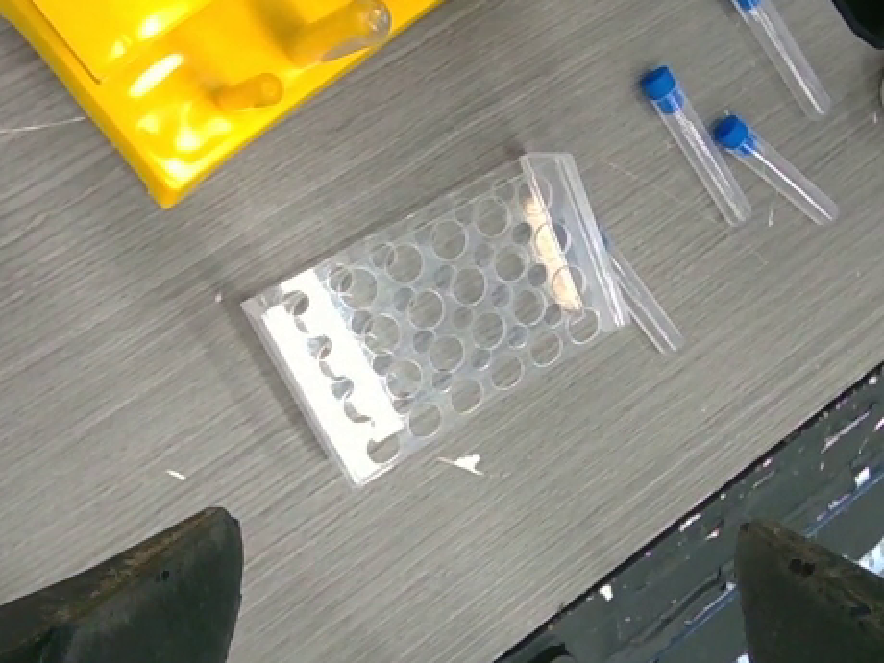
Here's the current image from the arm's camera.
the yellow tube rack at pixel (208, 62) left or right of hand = left
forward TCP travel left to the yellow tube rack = 18.0 centimetres
